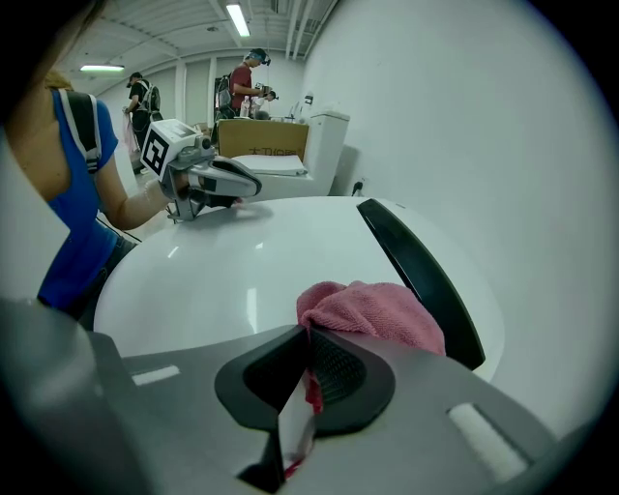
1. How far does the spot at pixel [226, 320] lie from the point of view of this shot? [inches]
4.8 in.
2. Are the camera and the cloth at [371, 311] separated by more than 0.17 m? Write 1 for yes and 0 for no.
0
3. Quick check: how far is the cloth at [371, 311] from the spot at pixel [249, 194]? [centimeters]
20.9 cm.
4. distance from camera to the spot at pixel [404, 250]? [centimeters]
17.8 cm.
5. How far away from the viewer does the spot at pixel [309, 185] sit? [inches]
28.8 in.
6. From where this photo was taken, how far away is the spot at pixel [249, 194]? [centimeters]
19.8 cm.
